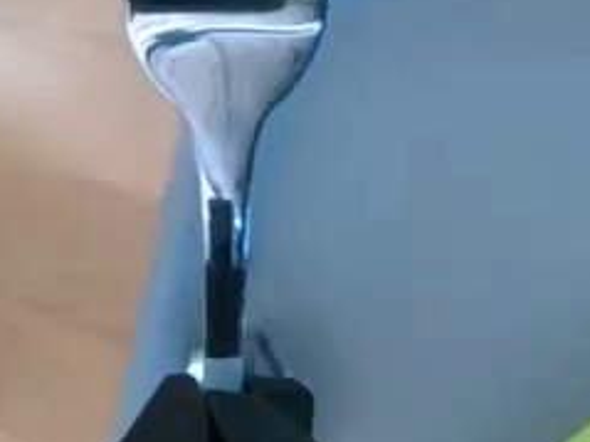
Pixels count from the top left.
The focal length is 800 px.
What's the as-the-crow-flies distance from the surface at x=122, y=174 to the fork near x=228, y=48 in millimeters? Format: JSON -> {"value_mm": 160}
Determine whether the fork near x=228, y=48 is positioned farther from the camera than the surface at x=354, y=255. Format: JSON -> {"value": false}
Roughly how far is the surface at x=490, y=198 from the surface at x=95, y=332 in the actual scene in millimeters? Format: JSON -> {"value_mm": 130}
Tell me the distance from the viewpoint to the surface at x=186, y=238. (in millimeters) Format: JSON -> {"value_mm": 225}
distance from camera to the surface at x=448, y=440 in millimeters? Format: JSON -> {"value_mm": 204}
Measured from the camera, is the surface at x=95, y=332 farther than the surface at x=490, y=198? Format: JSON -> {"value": true}
